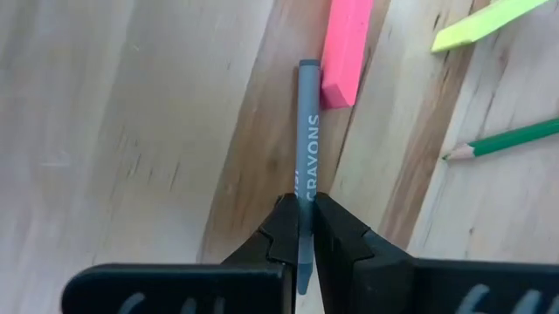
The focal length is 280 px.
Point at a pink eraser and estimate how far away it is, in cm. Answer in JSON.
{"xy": [336, 65], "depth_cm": 9.6}
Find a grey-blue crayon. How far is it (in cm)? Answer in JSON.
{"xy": [309, 65], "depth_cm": 9.6}
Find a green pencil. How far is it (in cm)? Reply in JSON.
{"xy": [480, 147], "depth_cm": 12.2}
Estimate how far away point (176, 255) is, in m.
0.108
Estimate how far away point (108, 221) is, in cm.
10.2
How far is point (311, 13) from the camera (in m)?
0.107
